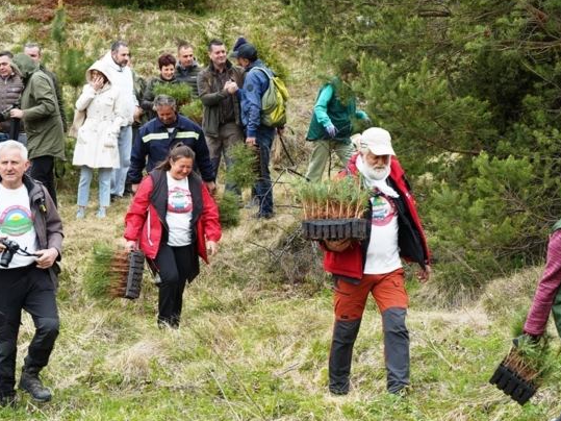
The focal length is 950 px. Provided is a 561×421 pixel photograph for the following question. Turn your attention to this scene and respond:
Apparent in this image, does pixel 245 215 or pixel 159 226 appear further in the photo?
pixel 245 215

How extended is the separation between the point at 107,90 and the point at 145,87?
3.52 feet

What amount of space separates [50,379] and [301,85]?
40.4 ft

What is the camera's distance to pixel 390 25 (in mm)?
8968

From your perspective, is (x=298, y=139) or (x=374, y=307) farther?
(x=298, y=139)

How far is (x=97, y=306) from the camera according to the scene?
28.8ft

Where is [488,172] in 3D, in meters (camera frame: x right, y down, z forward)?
(1.71, -0.31, 7.86)

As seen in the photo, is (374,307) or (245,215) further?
(245,215)

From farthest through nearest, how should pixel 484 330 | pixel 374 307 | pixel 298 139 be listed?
pixel 298 139, pixel 374 307, pixel 484 330

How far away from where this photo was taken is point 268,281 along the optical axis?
980cm

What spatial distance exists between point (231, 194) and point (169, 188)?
2051 millimetres

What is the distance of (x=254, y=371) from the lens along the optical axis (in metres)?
6.75

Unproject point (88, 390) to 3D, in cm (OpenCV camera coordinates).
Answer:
(-133, 125, 658)

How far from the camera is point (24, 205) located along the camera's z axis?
5979mm

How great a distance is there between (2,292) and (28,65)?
5460 millimetres

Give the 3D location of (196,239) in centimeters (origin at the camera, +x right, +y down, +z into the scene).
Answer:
(-71, 24, 795)

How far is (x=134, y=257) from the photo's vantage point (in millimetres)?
7776

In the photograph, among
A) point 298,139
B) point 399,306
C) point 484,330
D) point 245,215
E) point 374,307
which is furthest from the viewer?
point 298,139

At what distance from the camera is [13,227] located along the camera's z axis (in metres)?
5.94

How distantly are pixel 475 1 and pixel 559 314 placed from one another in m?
4.23

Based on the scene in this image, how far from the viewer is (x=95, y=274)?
8517 millimetres

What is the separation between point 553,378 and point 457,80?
427 centimetres

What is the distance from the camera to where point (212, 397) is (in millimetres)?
6252
